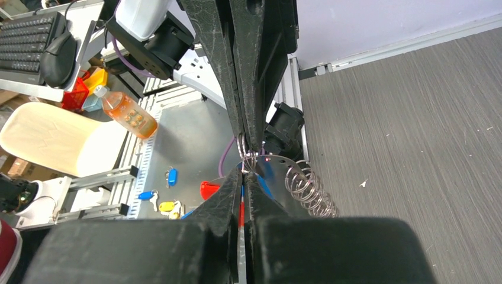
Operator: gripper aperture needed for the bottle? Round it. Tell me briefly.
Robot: Around 8 cm across.
